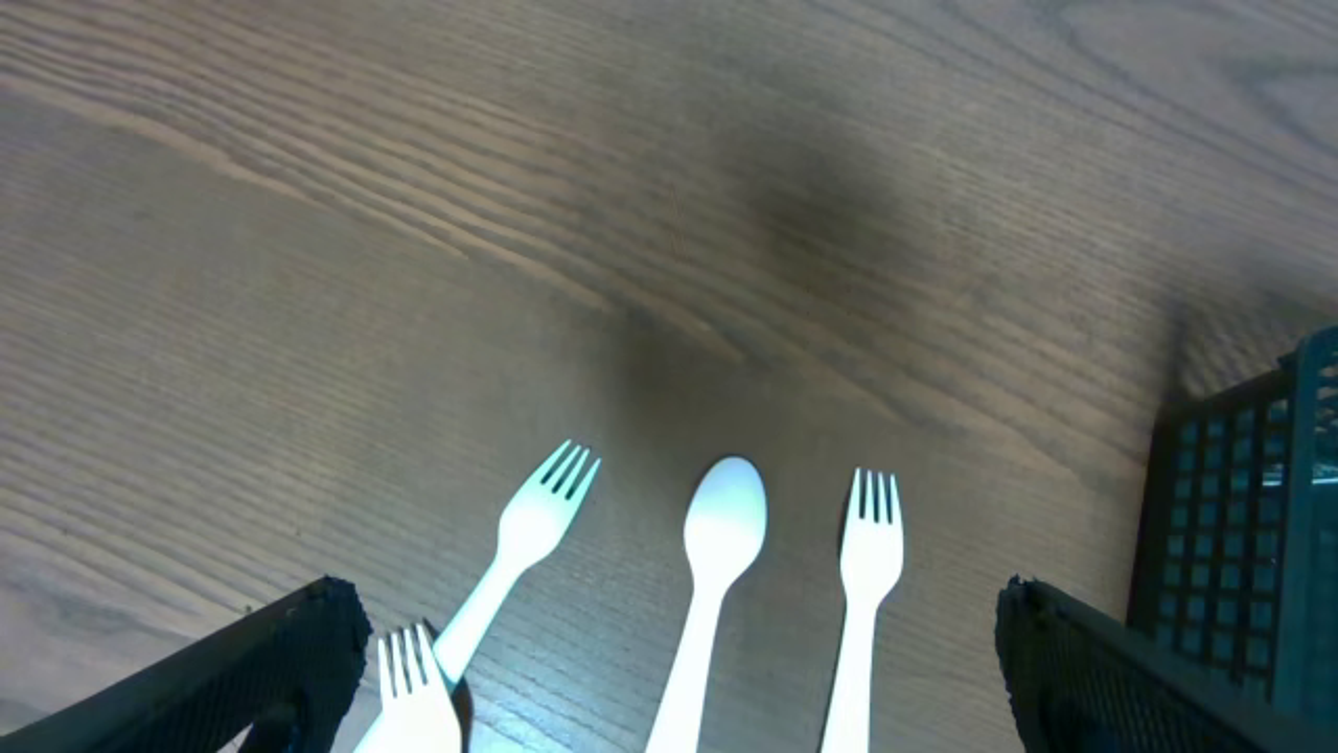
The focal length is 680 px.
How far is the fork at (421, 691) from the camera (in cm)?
27.0
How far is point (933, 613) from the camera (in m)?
0.288
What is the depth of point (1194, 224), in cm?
34.1
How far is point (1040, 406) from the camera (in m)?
0.313
